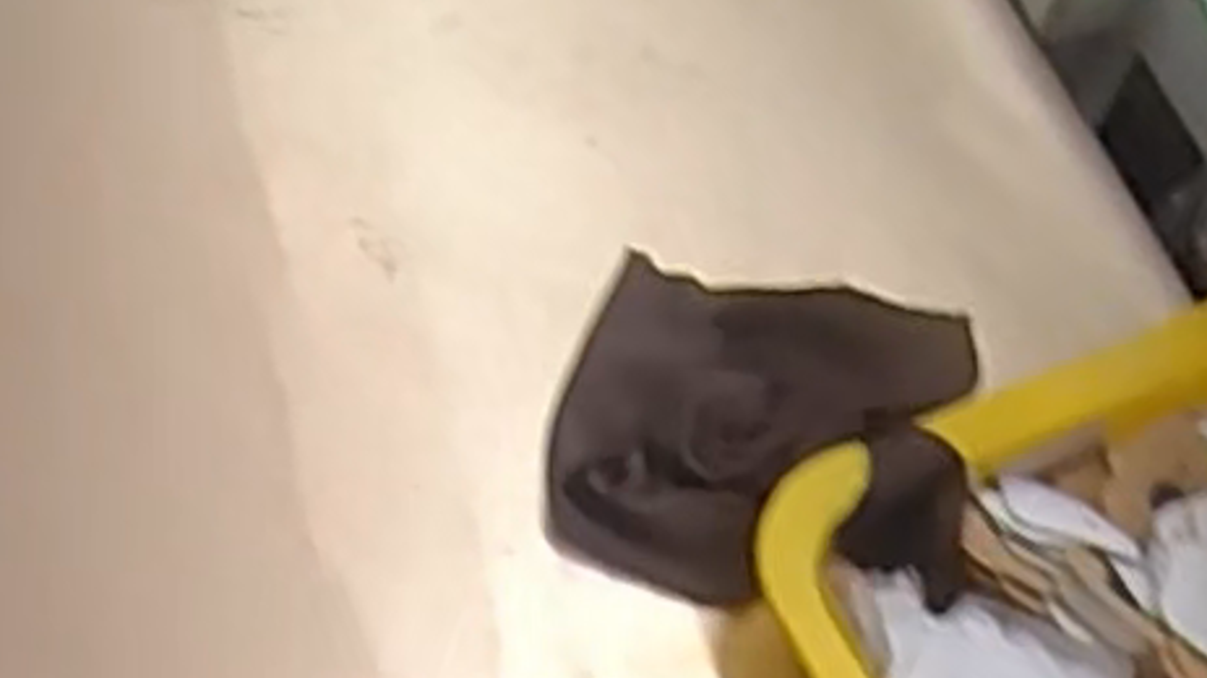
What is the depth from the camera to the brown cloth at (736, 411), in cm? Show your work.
Edges: (542, 481), (967, 481)
Physical size across the view ≈ 12.4 cm
Size in the image = 967 − 542 = 425 px
Focal length ≈ 1670 px
Distance = focal length × physical size / size in the image = 1670 × 12.4 / 425 = 48.7 cm
